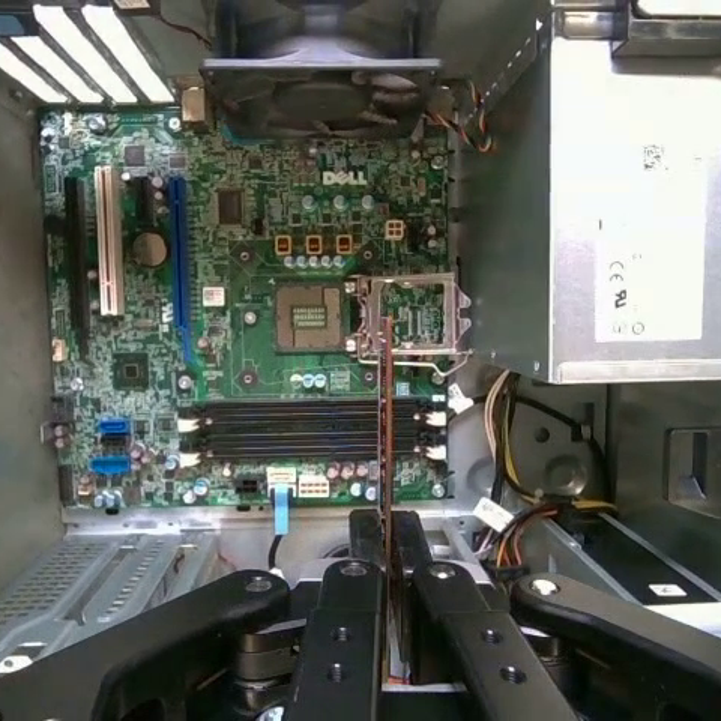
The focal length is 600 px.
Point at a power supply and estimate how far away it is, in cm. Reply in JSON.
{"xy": [642, 224], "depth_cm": 22.6}
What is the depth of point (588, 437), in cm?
38.8
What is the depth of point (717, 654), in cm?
8.5
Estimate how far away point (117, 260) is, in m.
0.35
